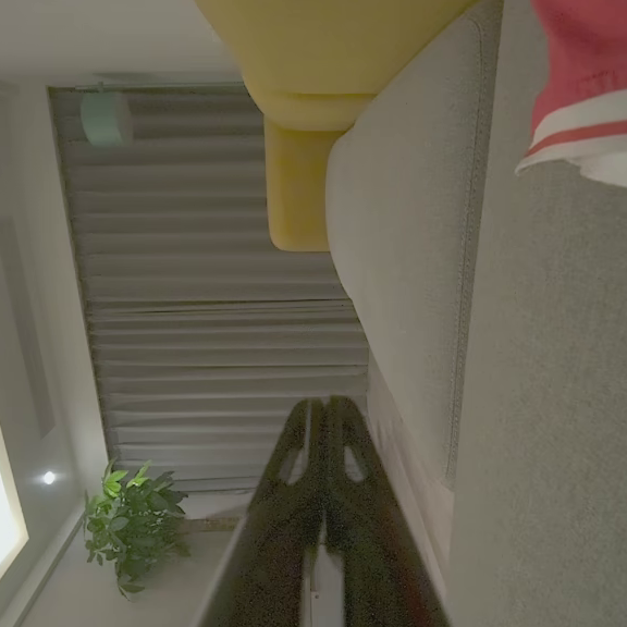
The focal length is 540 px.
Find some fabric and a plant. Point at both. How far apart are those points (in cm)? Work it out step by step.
Fabric: pixel (408, 158), depth ≈ 66.6 cm
Plant: pixel (132, 512), depth ≈ 348.4 cm
Difference in the image plane ≈ 177.7 cm
Depth difference = 348.4 - 66.6 = 281.8 cm
Total distance = √(difference in the image plane² + depth difference²) = √(177.7² + 281.8²) = 333.1 cm
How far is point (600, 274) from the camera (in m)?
0.211
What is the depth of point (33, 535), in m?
3.684
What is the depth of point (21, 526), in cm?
351.7
